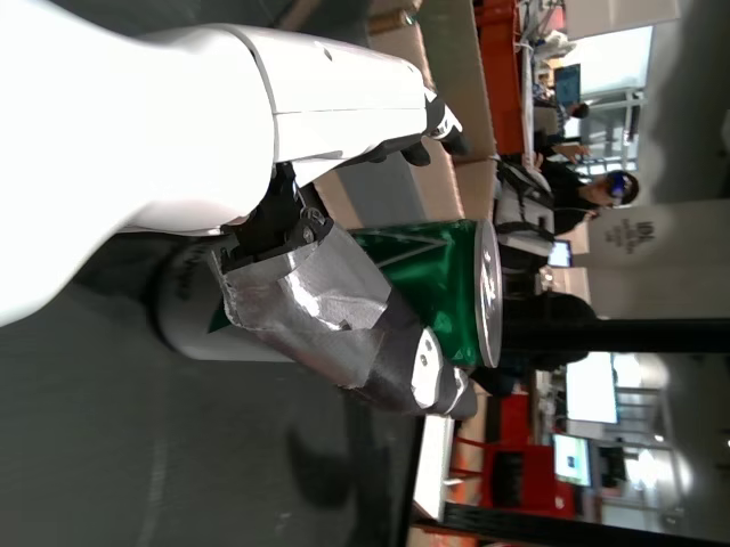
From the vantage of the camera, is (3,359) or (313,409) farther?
(313,409)

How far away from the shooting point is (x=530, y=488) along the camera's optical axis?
232.9cm

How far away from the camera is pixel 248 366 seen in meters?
0.23

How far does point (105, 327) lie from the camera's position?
16.1 centimetres

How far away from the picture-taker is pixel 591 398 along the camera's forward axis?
9.991ft

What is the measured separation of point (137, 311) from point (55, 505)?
6.8cm

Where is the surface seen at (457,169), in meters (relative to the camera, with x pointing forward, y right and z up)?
(0.472, 0.087, 0.110)

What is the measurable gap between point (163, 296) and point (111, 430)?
0.05m

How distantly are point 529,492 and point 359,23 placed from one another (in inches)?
101.44

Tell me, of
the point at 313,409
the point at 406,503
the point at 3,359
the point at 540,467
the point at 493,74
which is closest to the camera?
the point at 3,359

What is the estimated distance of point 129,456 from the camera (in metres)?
0.17

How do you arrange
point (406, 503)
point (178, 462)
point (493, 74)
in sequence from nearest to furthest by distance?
1. point (178, 462)
2. point (406, 503)
3. point (493, 74)

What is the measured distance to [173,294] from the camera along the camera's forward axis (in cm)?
17.9

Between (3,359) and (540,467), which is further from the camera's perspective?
(540,467)

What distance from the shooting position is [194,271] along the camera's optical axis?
0.594 ft

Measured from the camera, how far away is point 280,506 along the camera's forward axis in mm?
254

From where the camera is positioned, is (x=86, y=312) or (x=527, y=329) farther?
(x=527, y=329)

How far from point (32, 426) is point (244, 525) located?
0.13 m

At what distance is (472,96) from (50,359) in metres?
0.39

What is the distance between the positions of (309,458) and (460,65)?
34.6 cm

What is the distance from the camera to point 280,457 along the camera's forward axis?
0.26 metres

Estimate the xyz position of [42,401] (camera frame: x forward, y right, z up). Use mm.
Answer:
(140, -104, -40)

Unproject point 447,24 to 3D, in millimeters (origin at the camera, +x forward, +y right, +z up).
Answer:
(378, 61, 210)
